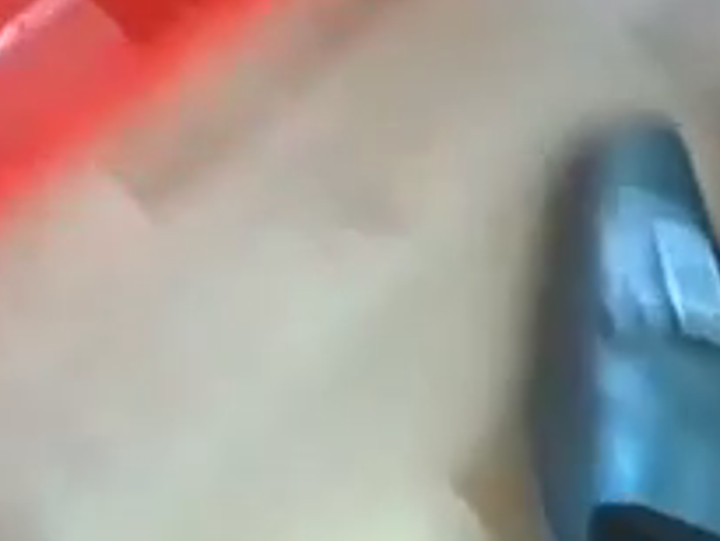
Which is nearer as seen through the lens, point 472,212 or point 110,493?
point 110,493

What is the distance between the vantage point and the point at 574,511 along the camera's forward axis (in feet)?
0.843

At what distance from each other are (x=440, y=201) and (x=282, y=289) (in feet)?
0.156

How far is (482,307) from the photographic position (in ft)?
0.928

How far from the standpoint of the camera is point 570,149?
304mm

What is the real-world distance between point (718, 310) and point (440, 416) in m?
0.063

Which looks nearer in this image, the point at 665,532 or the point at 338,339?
the point at 665,532

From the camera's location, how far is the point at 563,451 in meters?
0.262

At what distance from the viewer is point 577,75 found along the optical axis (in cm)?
31.0

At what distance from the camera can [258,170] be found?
0.263 metres

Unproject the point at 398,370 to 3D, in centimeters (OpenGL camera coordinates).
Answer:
(0.8, -2.3, -26.9)

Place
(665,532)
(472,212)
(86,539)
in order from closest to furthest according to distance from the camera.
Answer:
(665,532), (86,539), (472,212)

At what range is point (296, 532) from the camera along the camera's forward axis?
0.819 feet

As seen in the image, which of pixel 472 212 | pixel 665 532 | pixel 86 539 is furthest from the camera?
pixel 472 212

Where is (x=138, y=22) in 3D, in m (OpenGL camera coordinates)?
(-0.050, 0.056, -0.254)

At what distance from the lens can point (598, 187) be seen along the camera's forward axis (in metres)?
0.281

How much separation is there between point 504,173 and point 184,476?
111mm

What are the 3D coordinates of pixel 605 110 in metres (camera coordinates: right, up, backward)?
(0.060, 0.040, -0.311)

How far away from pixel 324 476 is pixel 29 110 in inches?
4.06

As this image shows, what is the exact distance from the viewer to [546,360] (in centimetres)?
27.3

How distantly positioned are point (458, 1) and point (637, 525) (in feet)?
0.691

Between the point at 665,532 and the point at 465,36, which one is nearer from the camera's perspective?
the point at 665,532
